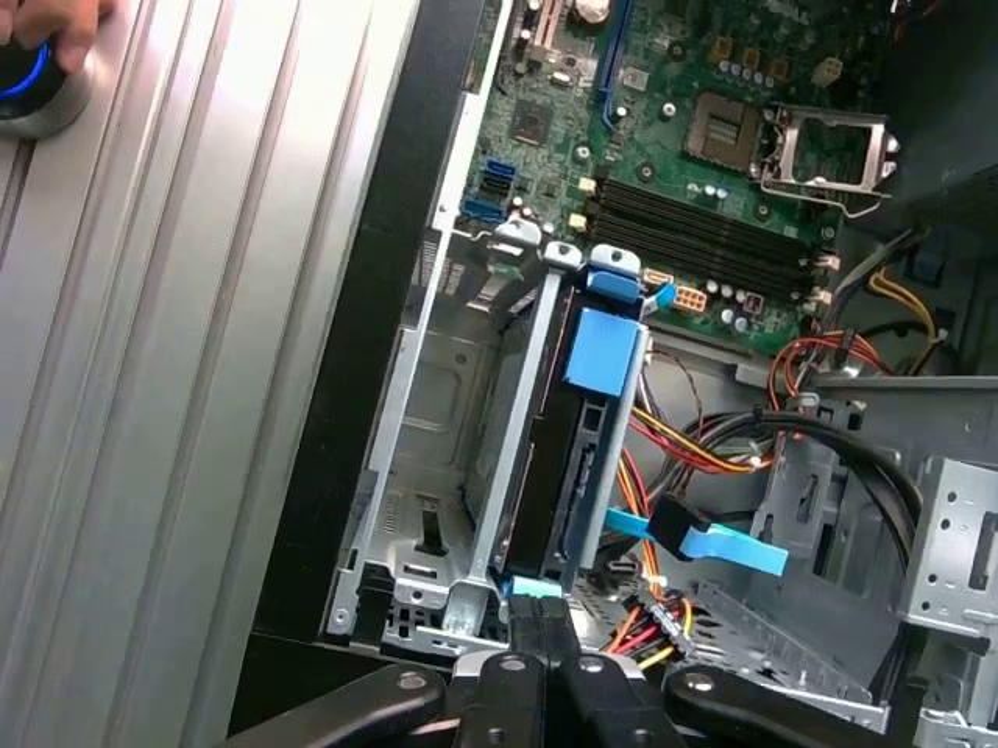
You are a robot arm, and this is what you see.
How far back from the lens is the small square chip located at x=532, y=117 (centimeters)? The depth is 34.5 centimeters.
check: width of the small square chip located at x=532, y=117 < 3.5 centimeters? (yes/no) yes
